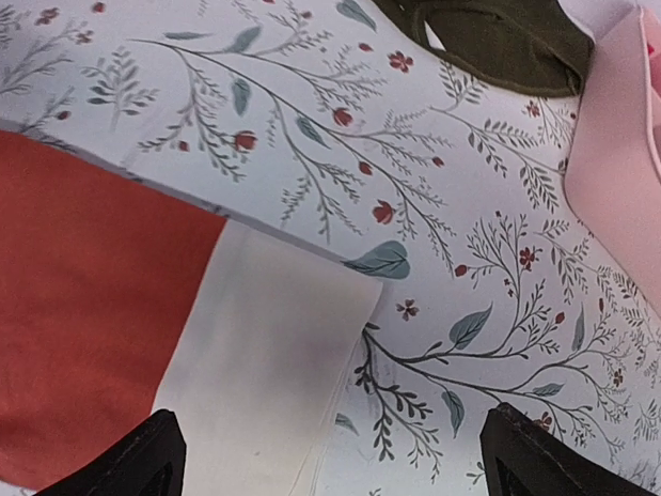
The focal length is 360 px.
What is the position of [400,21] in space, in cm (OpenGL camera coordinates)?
(4.6, 14.8, -20.4)

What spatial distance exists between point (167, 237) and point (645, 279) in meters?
0.323

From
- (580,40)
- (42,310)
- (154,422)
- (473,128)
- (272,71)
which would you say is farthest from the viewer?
(580,40)

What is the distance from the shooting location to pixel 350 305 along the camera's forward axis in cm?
16.8

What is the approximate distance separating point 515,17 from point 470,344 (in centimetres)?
25.9

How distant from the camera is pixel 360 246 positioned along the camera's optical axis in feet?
0.571

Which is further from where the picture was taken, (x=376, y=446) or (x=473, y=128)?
(x=473, y=128)

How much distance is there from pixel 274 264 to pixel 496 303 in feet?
0.401

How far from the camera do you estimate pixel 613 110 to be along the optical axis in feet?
0.590

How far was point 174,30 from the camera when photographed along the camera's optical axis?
171mm

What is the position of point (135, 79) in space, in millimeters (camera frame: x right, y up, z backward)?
(-105, 90, -161)

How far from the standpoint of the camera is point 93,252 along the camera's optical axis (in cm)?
14.1

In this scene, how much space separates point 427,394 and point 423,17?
233 mm

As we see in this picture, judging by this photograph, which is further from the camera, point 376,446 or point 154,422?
point 376,446

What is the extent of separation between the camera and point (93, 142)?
0.496 ft

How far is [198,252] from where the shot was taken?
15.6 centimetres

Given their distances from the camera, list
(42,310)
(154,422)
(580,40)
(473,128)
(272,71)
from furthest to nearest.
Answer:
1. (580,40)
2. (473,128)
3. (272,71)
4. (42,310)
5. (154,422)

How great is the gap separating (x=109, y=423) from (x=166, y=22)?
215 mm

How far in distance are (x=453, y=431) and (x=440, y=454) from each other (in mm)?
14

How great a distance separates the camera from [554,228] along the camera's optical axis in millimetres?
208

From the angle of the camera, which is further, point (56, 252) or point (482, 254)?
point (482, 254)

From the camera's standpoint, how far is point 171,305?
0.149 m

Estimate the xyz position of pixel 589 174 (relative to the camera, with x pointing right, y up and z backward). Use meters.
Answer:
(0.165, 0.046, -0.187)
